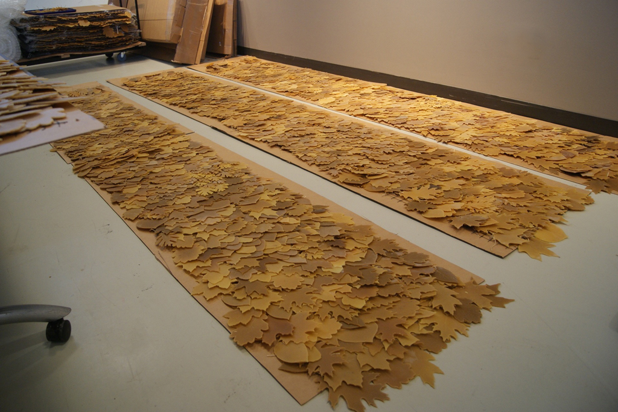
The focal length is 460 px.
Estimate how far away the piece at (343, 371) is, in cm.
114.4
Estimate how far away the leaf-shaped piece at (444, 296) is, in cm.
137.5
